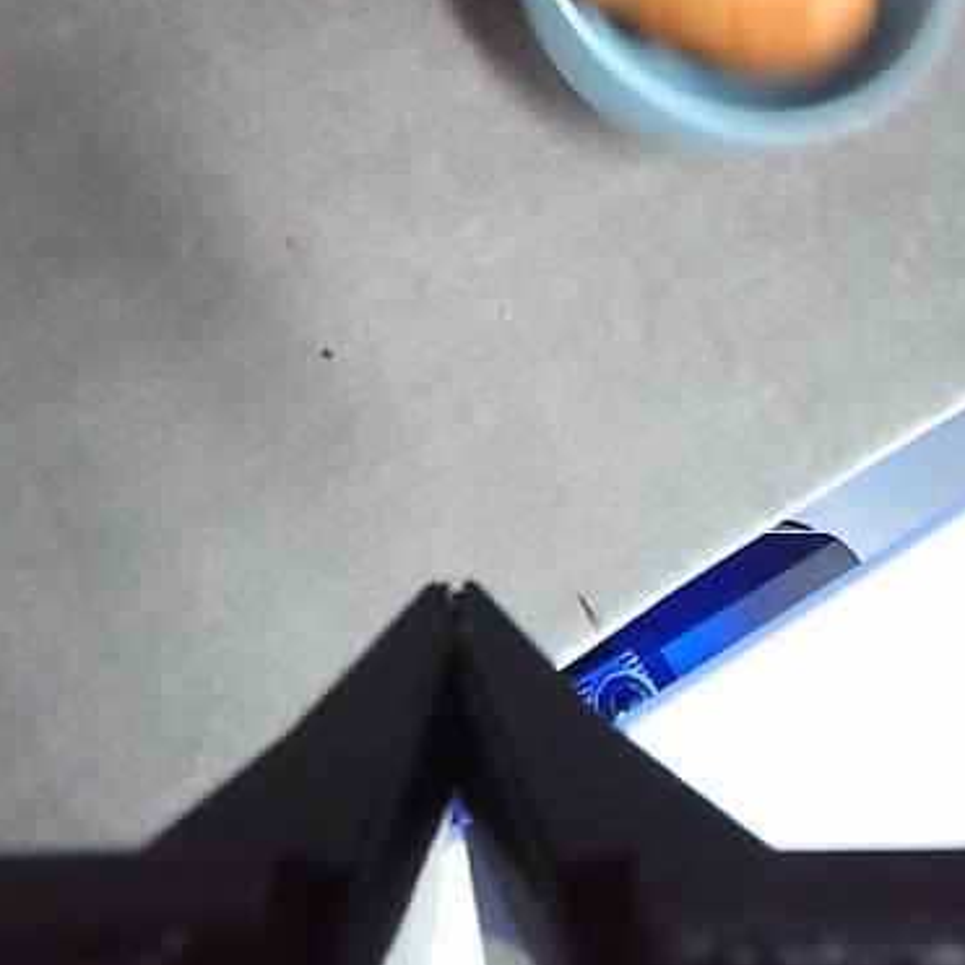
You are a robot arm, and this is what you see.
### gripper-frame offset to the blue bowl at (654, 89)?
Right: 2.2 inches, then up: 1.3 inches, then forward: 9.1 inches

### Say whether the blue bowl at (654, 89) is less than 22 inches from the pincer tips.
Yep

